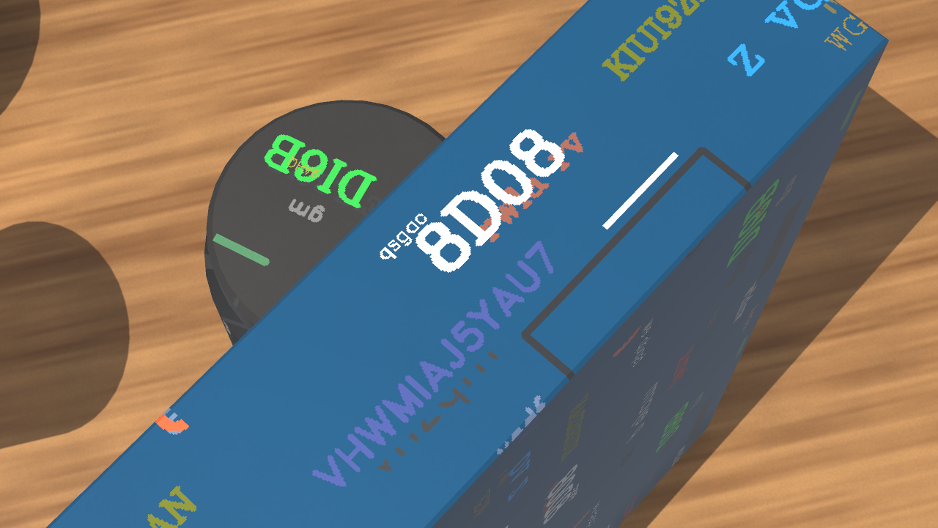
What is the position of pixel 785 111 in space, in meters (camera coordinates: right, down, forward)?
(0.060, -0.029, 0.305)

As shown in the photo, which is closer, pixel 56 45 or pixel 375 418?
pixel 375 418

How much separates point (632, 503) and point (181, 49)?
0.810 ft

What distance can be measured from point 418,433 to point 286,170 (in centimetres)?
19.7

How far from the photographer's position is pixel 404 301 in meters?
0.29

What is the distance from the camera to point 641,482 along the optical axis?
508 millimetres

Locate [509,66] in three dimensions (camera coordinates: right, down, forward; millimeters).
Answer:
(16, -76, 615)

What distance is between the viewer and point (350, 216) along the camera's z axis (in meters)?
0.46

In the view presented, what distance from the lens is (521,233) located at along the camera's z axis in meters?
0.30

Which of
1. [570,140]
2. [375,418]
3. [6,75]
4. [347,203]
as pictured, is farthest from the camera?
[6,75]

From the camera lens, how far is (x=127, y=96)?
24.08 inches

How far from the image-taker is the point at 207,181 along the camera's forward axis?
23.55 inches

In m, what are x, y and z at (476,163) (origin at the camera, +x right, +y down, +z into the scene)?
(0.001, -0.019, 0.302)

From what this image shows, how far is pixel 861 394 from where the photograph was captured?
0.57m

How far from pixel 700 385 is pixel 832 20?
164 millimetres

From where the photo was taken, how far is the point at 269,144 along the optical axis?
1.537ft

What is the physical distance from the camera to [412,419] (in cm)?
28.3

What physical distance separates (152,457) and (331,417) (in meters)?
0.03

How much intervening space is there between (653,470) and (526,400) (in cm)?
23.7

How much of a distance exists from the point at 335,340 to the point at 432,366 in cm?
1.8

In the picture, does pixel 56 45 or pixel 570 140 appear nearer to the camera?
pixel 570 140

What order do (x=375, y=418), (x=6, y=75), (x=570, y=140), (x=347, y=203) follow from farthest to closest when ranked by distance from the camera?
(x=6, y=75) → (x=347, y=203) → (x=570, y=140) → (x=375, y=418)
